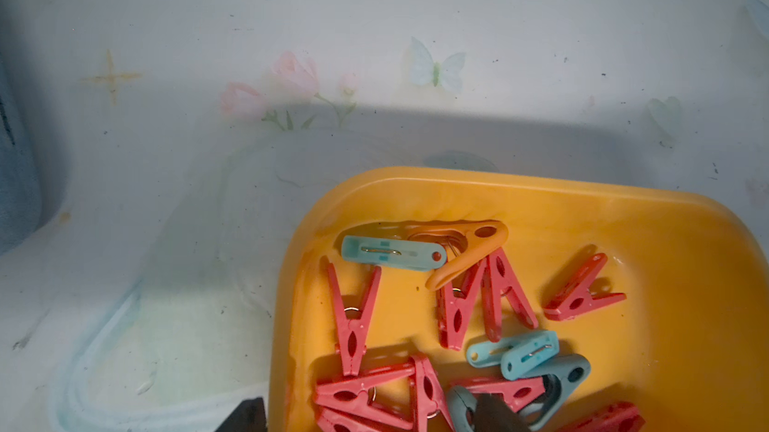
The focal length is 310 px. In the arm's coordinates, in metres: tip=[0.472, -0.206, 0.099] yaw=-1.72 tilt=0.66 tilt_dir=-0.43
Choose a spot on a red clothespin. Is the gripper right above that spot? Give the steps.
Red clothespin: at (574, 300)
Spot straight below the gripper: (340, 350)
Error right in the image ≈ 0.150 m
Error up in the image ≈ 0.023 m
Image right, in the arm's axes = (cos(yaw), sin(yaw)) = (cos(-1.72), sin(-1.72)) = (-0.149, -0.989)
Image up, in the arm's axes = (-sin(yaw), cos(yaw)) = (0.989, -0.149)
Move = error right × image right + error up × image up = 0.150 × (-0.149, -0.989) + 0.023 × (0.989, -0.149) = (0.000, -0.152) m
New position = tip + move = (0.472, -0.206) + (0.000, -0.152) = (0.472, -0.358) m
Distance to move = √(0.000² + (-0.152)²) = 0.152 m
Lined up (within 0.02 m)? 0.152 ≥ 0.02, so no
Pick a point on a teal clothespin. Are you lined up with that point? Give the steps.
Teal clothespin: at (402, 254)
Spot straight below the gripper: (340, 350)
Error right in the image ≈ 0.031 m
Error up in the image ≈ 0.047 m
Image right, in the arm's axes = (cos(yaw), sin(yaw)) = (cos(-1.72), sin(-1.72)) = (-0.149, -0.989)
Image up, in the arm's axes = (-sin(yaw), cos(yaw)) = (0.989, -0.149)
Move = error right × image right + error up × image up = 0.031 × (-0.149, -0.989) + 0.047 × (0.989, -0.149) = (0.042, -0.038) m
New position = tip + move = (0.472, -0.206) + (0.042, -0.038) = (0.514, -0.244) m
Distance to move = √(0.042² + (-0.038)²) = 0.057 m
Lined up (within 0.02 m)? 0.057 ≥ 0.02, so no
